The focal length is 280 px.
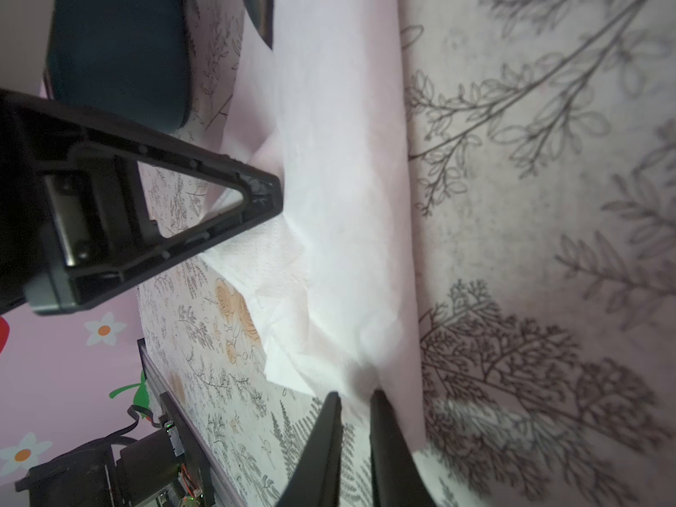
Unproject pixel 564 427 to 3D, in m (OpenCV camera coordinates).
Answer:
(0.051, 0.037, 0.062)

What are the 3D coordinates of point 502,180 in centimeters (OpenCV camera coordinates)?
(3.8, -1.6, 6.3)

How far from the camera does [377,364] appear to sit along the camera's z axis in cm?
9.4

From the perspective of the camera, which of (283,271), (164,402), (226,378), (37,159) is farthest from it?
(164,402)

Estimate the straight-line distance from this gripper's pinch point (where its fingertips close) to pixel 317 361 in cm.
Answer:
2.9

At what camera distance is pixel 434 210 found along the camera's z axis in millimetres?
76

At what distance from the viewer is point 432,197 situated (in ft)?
0.250

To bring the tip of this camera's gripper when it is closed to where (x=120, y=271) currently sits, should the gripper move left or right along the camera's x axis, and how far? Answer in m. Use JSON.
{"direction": "left", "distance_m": 0.080}

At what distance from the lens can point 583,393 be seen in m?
0.058

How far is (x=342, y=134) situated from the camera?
84 mm

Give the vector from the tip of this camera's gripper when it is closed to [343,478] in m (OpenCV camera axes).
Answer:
(-0.002, 0.049, 0.039)

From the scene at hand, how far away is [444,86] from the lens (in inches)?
2.71

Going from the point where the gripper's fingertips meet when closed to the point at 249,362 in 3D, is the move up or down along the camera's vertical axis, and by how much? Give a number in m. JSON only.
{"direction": "down", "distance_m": 0.020}

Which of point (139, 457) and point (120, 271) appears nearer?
point (120, 271)

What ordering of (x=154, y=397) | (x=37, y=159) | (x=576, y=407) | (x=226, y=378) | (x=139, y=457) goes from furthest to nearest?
(x=154, y=397), (x=139, y=457), (x=226, y=378), (x=37, y=159), (x=576, y=407)

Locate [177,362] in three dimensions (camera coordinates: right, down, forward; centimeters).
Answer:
(-20.2, 12.9, 37.8)

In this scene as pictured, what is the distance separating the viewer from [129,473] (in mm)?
342

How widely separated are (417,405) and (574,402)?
0.137 ft

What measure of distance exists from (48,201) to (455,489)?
5.83 inches

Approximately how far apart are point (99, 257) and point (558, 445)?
0.143 metres

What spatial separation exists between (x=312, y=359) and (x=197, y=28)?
7.32 inches

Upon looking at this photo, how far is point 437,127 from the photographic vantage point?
72mm

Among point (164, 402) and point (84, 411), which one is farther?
point (84, 411)

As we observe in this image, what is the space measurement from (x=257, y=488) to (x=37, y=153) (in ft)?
0.796

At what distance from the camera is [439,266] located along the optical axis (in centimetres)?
7.8

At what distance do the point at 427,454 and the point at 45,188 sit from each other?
0.462ft

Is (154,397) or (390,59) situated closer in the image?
(390,59)
